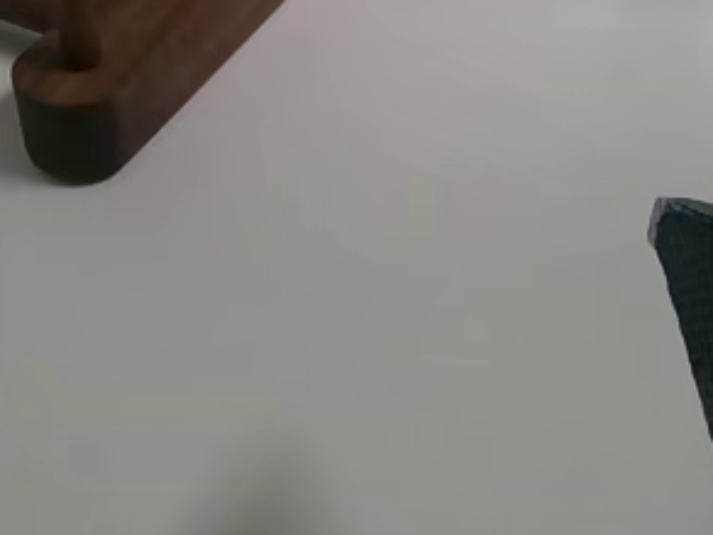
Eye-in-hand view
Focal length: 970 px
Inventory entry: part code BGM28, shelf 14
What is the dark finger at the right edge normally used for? Gripping objects
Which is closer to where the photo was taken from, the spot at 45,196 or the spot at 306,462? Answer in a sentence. I'd say the spot at 306,462.
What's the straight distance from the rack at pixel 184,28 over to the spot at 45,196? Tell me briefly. About 0.049m, straight-line.
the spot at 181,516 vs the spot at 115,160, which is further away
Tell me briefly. The spot at 115,160, by depth.
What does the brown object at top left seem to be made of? Dark wood
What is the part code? The part code is BGM28.
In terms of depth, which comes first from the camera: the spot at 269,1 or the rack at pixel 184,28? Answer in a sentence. The rack at pixel 184,28 is closer.
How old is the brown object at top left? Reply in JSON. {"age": null, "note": "can't tell from the photo"}
